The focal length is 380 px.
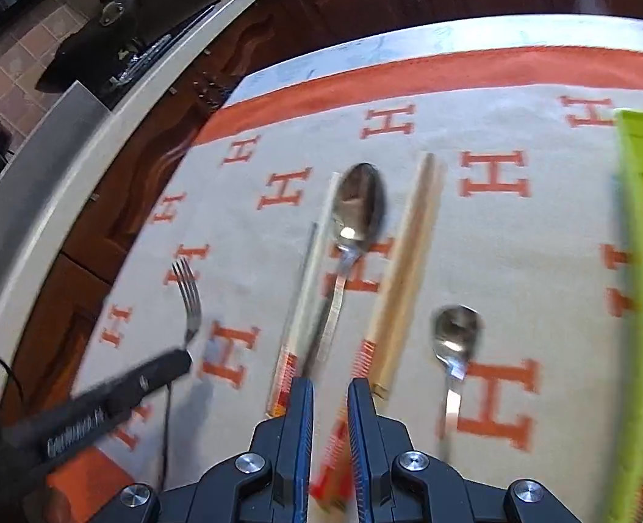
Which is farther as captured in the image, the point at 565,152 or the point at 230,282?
the point at 230,282

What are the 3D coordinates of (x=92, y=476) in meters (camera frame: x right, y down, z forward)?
(-0.210, 0.187, 0.250)

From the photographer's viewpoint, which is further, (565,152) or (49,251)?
(49,251)

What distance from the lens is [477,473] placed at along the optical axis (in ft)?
0.466

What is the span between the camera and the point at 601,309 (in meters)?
0.152

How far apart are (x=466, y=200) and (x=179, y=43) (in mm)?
662

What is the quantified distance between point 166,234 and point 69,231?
0.593ft

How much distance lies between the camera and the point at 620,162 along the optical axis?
187mm

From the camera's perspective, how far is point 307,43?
92.3 cm

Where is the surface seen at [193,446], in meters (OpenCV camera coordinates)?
(-0.089, 0.124, 0.222)

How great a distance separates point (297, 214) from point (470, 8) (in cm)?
79.5

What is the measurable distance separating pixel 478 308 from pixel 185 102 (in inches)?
24.27

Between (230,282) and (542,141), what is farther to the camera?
(230,282)

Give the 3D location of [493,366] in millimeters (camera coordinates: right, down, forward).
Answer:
(86, 51, 167)

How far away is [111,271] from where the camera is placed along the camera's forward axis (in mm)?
497

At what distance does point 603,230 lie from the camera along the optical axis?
6.77 inches

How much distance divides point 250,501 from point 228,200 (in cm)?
31.9

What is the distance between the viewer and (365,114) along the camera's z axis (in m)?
0.332

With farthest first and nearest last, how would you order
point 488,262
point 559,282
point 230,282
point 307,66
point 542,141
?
point 307,66 → point 230,282 → point 542,141 → point 488,262 → point 559,282

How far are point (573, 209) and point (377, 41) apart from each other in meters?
0.358

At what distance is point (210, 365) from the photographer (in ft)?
0.829

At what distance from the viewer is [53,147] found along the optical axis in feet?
1.438

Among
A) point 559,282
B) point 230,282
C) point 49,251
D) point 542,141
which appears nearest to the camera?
point 559,282
